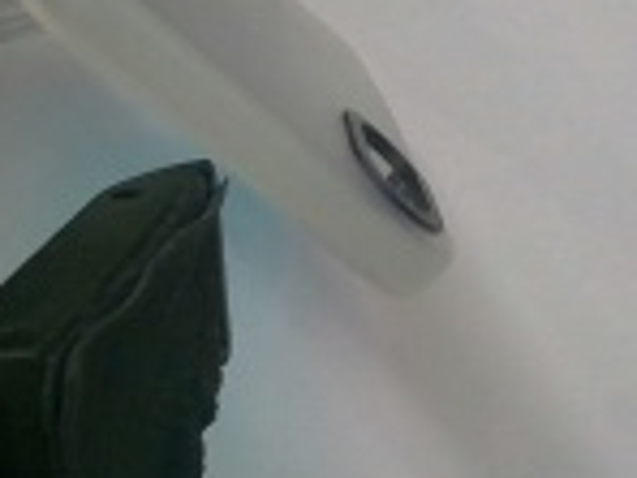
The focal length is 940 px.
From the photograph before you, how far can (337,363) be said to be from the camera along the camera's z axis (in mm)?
236

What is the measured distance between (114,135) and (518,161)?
120mm

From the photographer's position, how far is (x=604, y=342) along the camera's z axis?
0.24 metres

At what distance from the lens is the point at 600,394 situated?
230mm

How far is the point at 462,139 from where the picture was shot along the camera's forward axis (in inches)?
11.24

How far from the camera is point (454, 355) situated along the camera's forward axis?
23.7 centimetres

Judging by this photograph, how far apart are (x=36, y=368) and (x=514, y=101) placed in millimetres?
252

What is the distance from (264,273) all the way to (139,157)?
0.06 m

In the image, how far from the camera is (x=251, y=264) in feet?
0.84

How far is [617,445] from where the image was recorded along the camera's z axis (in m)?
0.22

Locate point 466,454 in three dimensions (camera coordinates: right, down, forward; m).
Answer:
(0.035, 0.050, 0.221)

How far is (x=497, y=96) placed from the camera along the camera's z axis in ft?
0.98

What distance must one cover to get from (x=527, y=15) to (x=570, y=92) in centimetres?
4.3

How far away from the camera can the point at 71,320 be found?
69 mm

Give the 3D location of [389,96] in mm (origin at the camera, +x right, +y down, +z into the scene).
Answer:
(23, -45, 297)

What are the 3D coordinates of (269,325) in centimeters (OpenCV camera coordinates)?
(-1.1, 2.1, 24.3)
